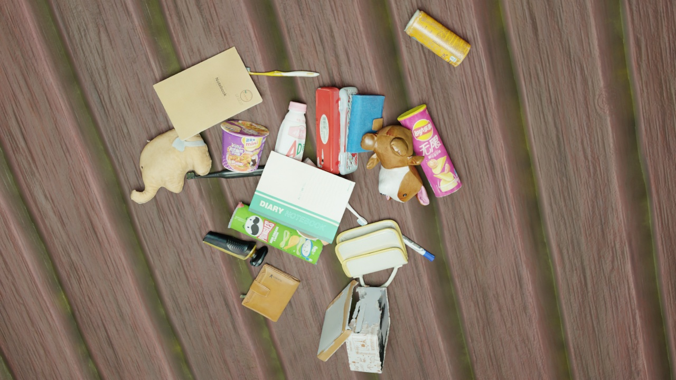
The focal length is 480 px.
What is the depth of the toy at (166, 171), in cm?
116.2
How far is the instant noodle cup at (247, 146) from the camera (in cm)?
113.5
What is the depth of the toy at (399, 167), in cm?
110.6
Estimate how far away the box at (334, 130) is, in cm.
113.7
